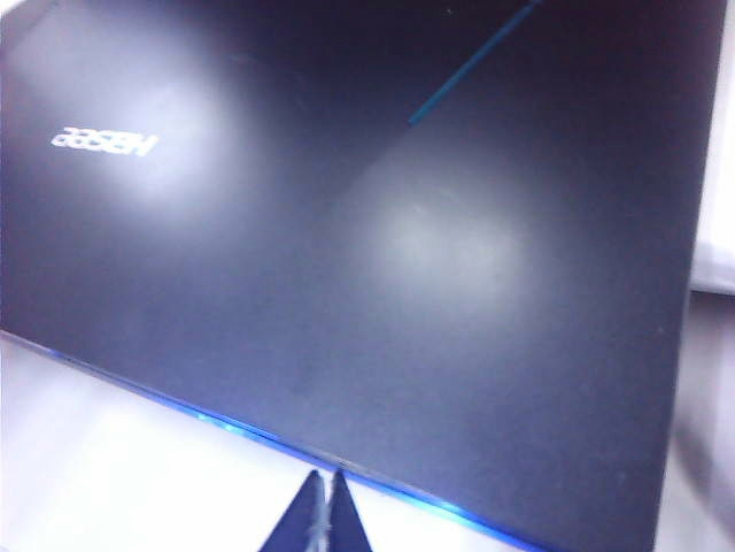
the spot at column 294, row 504 depth estimate:
3.4 inches
the spot at column 682, row 99 depth estimate:
6.0 inches
the spot at column 337, row 527 depth estimate:
3.2 inches
the spot at column 688, row 184 depth estimate:
5.4 inches
the spot at column 689, row 179 depth estimate:
5.5 inches
the spot at column 308, row 527 depth estimate:
3.2 inches
